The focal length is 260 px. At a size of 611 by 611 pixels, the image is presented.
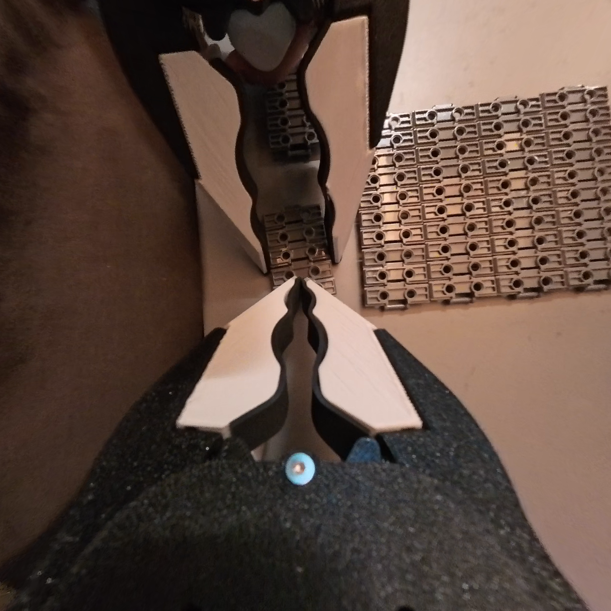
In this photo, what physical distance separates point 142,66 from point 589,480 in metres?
0.292

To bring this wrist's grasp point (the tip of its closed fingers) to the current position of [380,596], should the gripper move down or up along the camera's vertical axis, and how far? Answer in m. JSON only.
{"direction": "down", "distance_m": 0.057}

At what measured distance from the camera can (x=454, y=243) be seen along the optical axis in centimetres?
15.5

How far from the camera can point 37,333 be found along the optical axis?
0.402 feet

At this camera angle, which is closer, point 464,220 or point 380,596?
point 380,596

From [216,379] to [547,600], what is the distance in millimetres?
76

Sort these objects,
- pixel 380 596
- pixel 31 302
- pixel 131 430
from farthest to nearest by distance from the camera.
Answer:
pixel 31 302 > pixel 131 430 > pixel 380 596

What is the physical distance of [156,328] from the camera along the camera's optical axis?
0.510ft

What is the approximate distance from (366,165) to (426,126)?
81mm

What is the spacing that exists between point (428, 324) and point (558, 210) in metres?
0.100

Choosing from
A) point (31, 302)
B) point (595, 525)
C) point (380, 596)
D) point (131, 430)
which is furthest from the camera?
point (595, 525)

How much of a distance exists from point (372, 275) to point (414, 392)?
0.095 m

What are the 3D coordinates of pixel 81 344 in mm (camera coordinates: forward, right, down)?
(133, -117, 20)

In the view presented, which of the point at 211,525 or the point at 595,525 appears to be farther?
the point at 595,525

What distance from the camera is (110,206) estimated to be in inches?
5.85

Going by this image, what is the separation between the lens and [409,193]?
0.522ft

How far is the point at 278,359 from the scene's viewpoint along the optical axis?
0.083m

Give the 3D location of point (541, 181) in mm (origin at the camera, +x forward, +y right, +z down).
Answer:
(153, 140, -74)

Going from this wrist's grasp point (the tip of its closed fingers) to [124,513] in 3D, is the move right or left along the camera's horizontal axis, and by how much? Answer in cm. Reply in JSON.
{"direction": "left", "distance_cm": 3.2}

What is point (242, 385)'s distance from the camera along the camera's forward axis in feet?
0.243

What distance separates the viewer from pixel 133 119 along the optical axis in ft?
0.533

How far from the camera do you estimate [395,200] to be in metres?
0.159

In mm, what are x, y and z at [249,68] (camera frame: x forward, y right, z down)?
(126, -27, -116)

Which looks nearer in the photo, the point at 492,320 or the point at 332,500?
the point at 332,500

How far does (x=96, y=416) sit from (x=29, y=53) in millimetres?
193

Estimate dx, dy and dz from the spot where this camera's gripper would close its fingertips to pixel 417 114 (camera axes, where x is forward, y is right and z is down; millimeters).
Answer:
(9, 70, -106)

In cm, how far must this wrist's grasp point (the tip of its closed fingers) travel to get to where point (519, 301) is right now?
13.1
